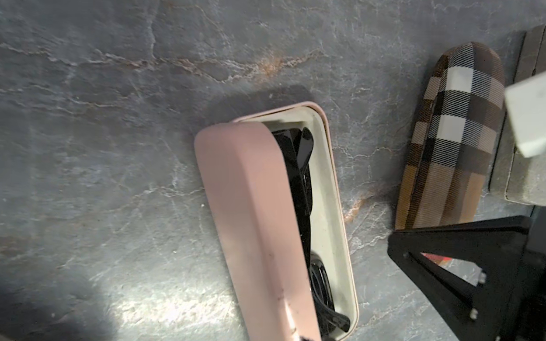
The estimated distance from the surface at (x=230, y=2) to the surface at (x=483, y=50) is 6.9 inches.
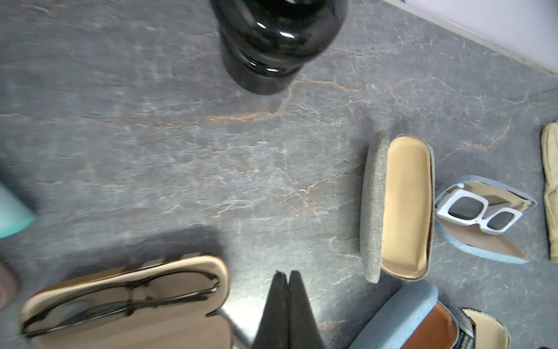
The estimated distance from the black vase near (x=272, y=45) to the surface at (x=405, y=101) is 9.1 inches.
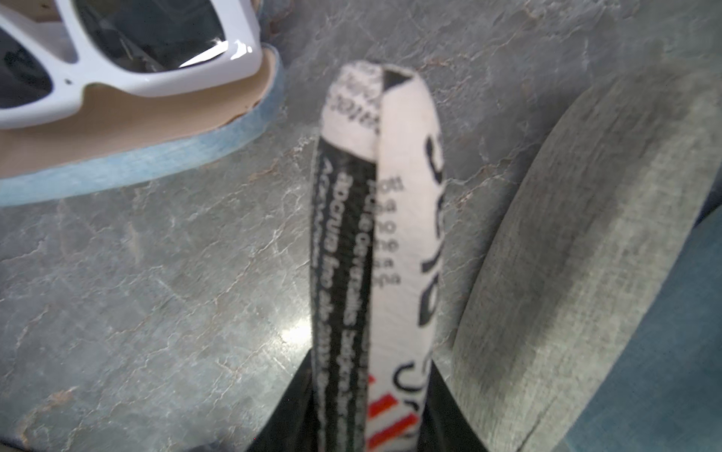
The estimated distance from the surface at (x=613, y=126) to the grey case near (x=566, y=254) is 1.7 inches.
